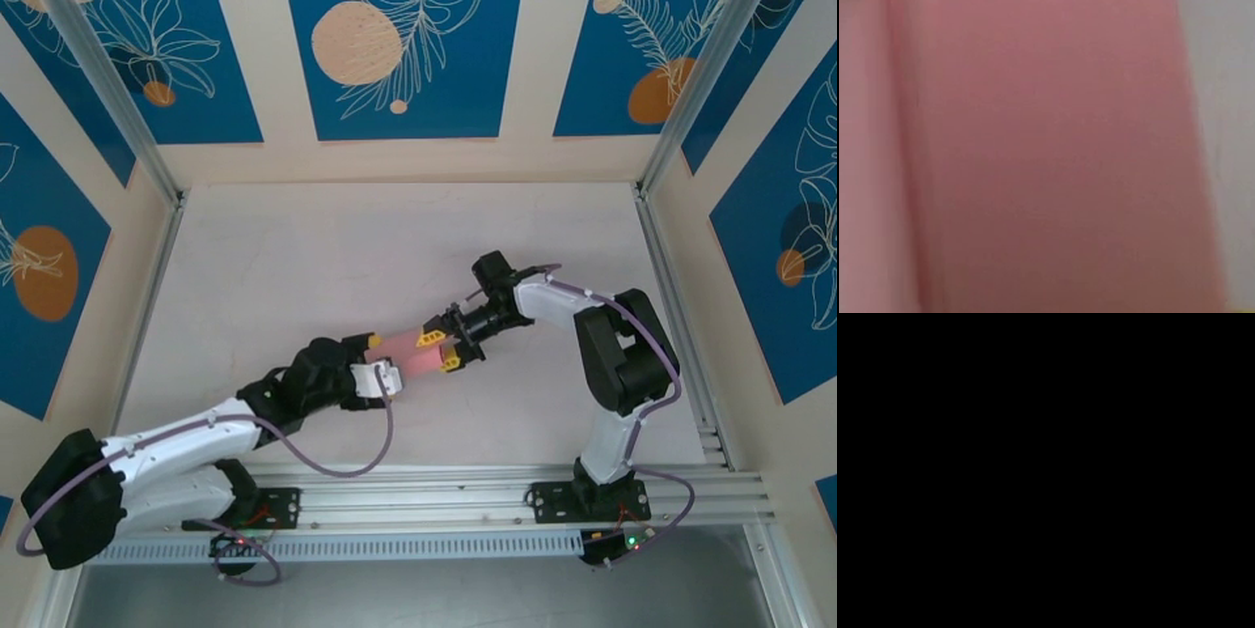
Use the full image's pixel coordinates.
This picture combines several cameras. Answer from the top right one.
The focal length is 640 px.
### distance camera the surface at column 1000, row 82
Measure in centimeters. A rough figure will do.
8

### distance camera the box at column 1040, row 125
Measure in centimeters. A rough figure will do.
8

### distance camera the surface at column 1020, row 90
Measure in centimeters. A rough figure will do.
8

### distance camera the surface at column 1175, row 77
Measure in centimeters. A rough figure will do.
9

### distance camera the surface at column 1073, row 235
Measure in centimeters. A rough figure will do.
8

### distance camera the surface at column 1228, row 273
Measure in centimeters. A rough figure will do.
19

